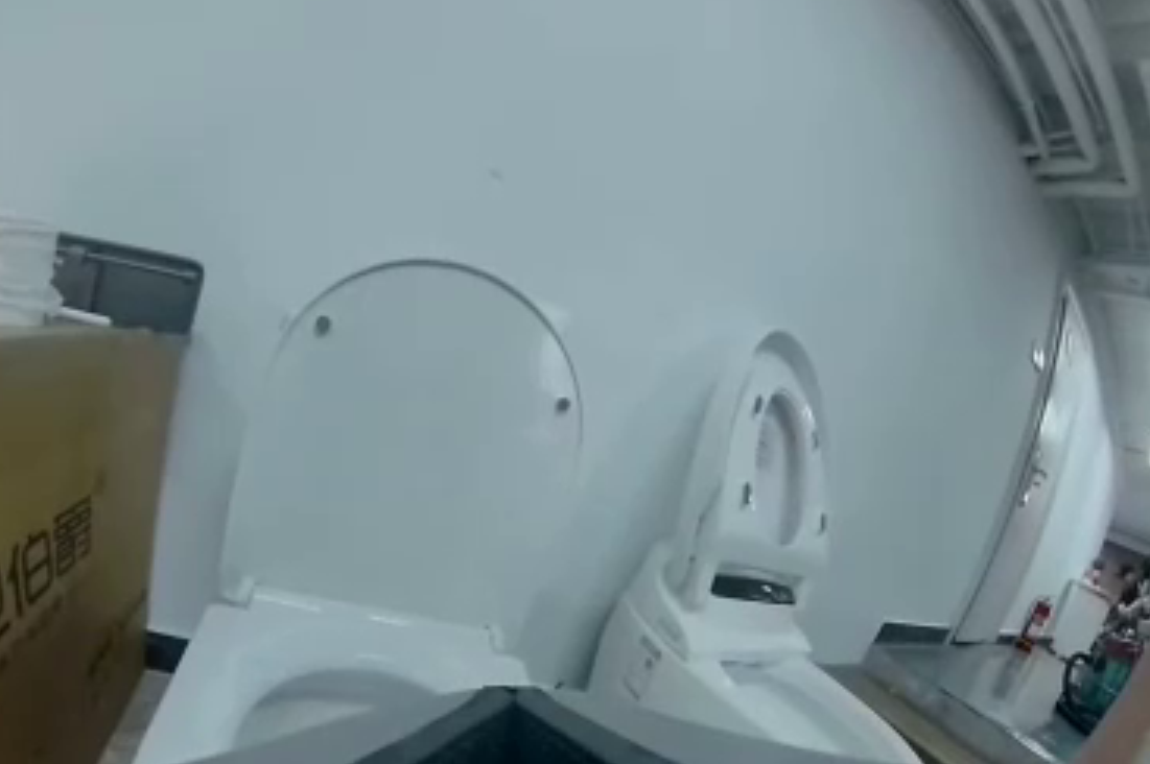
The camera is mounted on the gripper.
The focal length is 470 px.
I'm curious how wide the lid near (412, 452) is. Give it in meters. The lid near (412, 452): about 0.359 m.
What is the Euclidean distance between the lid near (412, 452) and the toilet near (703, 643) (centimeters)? approx 58.8 cm
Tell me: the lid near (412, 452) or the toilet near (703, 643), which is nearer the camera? That would be the lid.
